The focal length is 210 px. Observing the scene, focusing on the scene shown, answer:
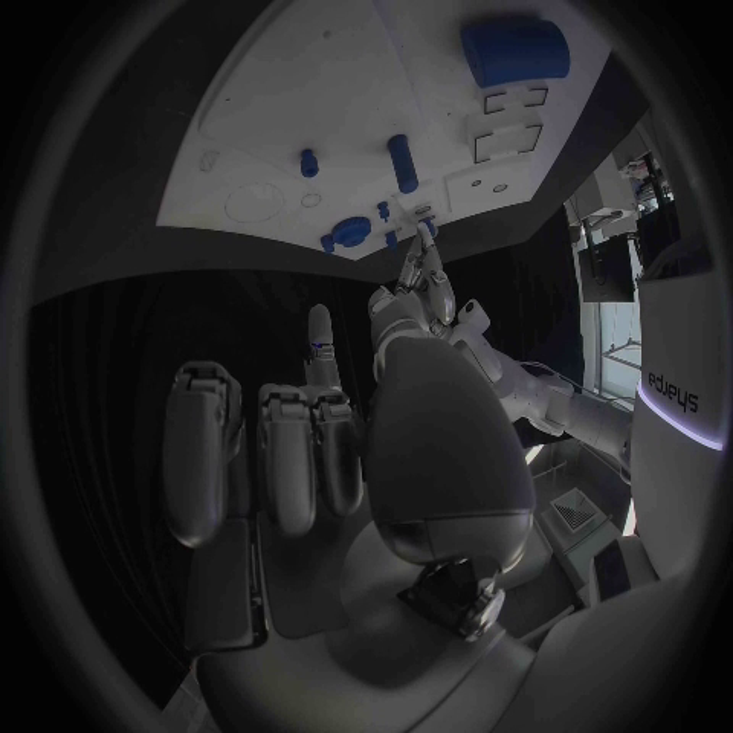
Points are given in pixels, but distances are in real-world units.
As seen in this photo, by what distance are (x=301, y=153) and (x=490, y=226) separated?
46.3cm

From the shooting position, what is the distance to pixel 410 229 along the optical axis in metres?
0.355

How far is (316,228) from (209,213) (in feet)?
0.494

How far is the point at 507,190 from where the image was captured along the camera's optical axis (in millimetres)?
218

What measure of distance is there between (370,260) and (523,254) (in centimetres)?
114.7

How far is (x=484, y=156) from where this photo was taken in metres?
0.138

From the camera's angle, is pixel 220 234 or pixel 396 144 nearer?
pixel 396 144

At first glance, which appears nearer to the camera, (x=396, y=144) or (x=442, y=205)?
(x=396, y=144)

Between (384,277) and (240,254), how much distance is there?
0.536 meters

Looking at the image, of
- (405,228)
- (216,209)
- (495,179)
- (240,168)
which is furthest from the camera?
(405,228)

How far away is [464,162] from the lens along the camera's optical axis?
0.174m

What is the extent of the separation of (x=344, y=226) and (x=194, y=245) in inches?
7.98

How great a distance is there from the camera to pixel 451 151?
0.157m

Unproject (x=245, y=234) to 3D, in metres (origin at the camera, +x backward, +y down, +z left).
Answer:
(-0.217, -0.134, 0.149)

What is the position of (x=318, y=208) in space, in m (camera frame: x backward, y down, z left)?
(-0.220, -0.154, 0.053)

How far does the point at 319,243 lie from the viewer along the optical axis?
31.7 centimetres

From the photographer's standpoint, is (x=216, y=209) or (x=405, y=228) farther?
(x=405, y=228)

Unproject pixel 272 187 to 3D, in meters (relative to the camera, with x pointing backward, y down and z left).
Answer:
(-0.159, -0.138, 0.086)

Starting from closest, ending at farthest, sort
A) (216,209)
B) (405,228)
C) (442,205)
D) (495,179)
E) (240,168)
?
(240,168) < (216,209) < (495,179) < (442,205) < (405,228)

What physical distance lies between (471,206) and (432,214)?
6.9 cm

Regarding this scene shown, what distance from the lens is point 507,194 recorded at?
0.768 ft

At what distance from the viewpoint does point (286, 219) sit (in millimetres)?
220

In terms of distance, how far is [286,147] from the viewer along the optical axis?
107mm
